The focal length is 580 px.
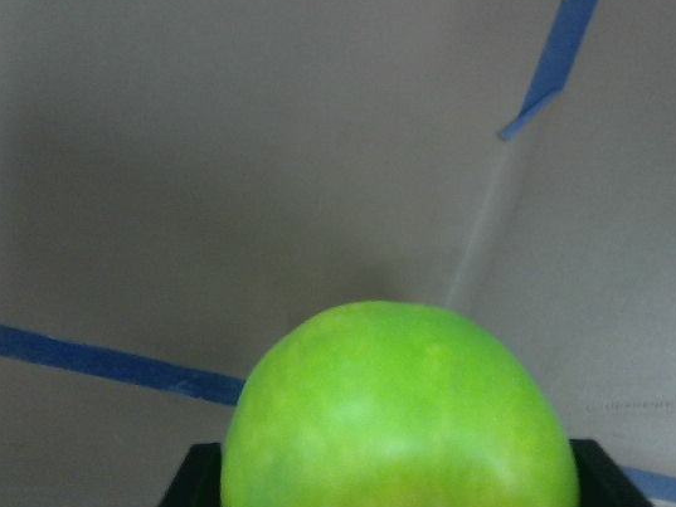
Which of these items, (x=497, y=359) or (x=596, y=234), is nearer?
(x=497, y=359)

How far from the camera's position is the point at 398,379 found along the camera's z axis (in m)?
0.133

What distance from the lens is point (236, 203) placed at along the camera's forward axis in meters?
0.168

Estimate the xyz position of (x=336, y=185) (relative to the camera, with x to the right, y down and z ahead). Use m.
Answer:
(0.000, -0.020, 0.169)

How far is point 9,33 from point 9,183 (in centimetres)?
4.0

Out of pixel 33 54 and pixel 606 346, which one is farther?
pixel 606 346

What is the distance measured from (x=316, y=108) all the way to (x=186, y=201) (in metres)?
0.045

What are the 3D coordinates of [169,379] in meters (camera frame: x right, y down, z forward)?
(-0.052, 0.039, 0.181)

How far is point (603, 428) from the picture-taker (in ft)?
0.644

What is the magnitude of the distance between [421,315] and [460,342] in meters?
0.013

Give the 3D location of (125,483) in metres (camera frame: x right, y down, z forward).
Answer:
(-0.069, 0.074, 0.190)

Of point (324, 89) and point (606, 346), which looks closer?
point (324, 89)

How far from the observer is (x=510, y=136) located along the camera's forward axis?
16.8 centimetres

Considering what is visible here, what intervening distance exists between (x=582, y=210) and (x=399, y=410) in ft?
0.296

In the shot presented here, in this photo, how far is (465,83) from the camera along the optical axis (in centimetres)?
16.3

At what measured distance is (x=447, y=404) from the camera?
130 mm

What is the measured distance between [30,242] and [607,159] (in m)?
0.169

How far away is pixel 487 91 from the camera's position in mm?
164

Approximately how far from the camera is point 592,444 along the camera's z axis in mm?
139

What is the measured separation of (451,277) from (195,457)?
0.089 meters

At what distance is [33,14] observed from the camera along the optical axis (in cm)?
15.2
